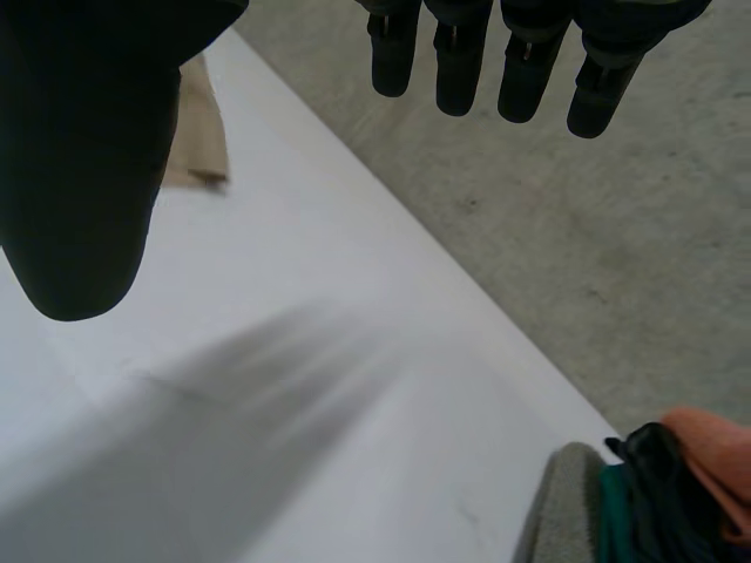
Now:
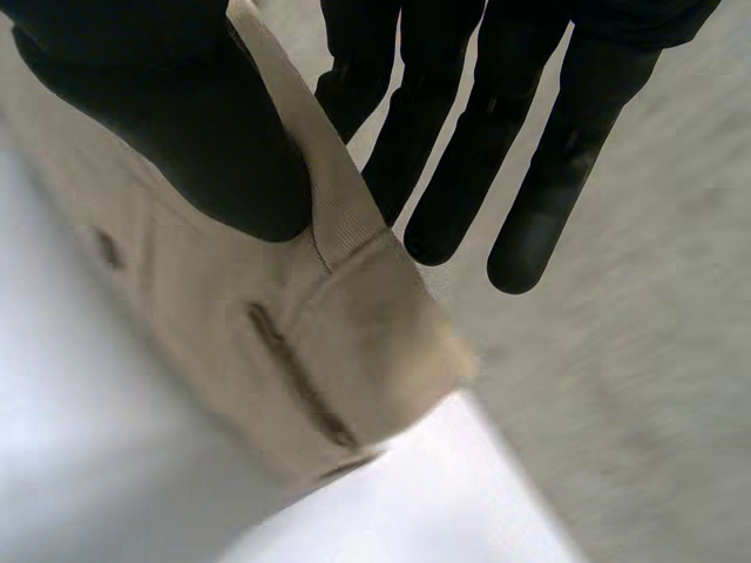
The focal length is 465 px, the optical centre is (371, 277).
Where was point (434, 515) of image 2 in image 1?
[428, 338]
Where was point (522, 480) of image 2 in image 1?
[507, 321]
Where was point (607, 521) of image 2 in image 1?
[589, 342]
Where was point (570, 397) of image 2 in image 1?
[544, 232]
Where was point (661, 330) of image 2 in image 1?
[624, 147]
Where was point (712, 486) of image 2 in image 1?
[681, 286]
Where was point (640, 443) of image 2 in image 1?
[613, 263]
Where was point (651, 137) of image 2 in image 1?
out of view
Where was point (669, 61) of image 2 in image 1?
out of view
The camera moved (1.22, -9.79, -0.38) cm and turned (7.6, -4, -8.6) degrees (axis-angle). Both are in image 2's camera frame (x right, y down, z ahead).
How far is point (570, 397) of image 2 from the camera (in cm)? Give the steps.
Same point in image 1: (544, 232)
Lens distortion: small
Corrected for the turn = (544, 232) rotated by (-7.6, 4, 8.6) degrees = (582, 323)
Shift in y = 323 - 397 = -74 px
Pixels from centre = 323 - 277 = 46 px
Depth = (focal length * move down - pixels from centre * move ahead) / shift = (465 * (-9.79) - 46 * (-0.38)) / (-74) = (-4552.35 - (-17.48)) / (-74) = -4534.87 / (-74) = 61.3 cm
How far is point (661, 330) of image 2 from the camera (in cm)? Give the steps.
Same point in image 1: (624, 147)
Lens distortion: small
Corrected for the turn = (624, 147) rotated by (-7.6, 4, 8.6) degrees = (674, 249)
Shift in y = 249 - 330 = -81 px
Pixels from centre = 249 - 277 = -28 px
Depth = (focal length * move down - pixels from centre * move ahead) / shift = (465 * (-9.79) - (-28) * (-0.38)) / (-81) = (-4552.35 - 10.64) / (-81) = -4562.99 / (-81) = 56.3 cm
